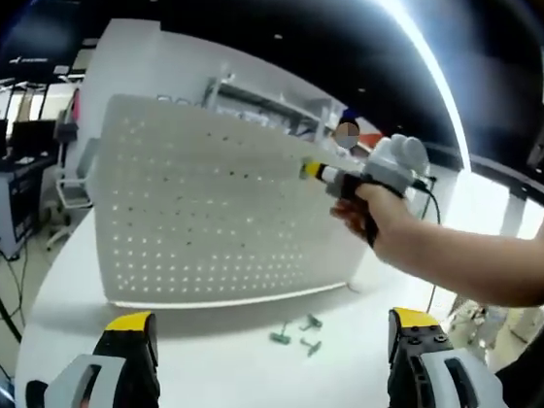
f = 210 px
[request] Need to know the nearer one: the spot at (253, 233) or the white table near (238, 378).
Options: the white table near (238, 378) | the spot at (253, 233)
[reply] the white table near (238, 378)
[request] I'm trying to figure out if the white pegboard near (214, 208) or the spot at (153, 93) is closer to the camera. Which?
Options: the white pegboard near (214, 208) | the spot at (153, 93)
[reply] the white pegboard near (214, 208)
[request] Taking depth into account, what's the distance between the white table near (238, 378) and the white pegboard near (214, 208)?
Options: 18cm | 29cm | 45cm
[reply] 29cm
[request] Give me the depth of the spot at (261, 384).
Options: 102cm | 38cm | 62cm | 24cm
[reply] 24cm
[request] Tell me how far into the scene the spot at (123, 305) sits, measured from the camera.
Options: 55cm | 29cm
[reply] 29cm
[request] Camera distance of the spot at (310, 182)?
Options: 183cm | 41cm | 385cm | 87cm
[reply] 41cm
[request] Need depth of the spot at (170, 77) from the camera.
Options: 296cm | 143cm | 99cm | 206cm
[reply] 206cm
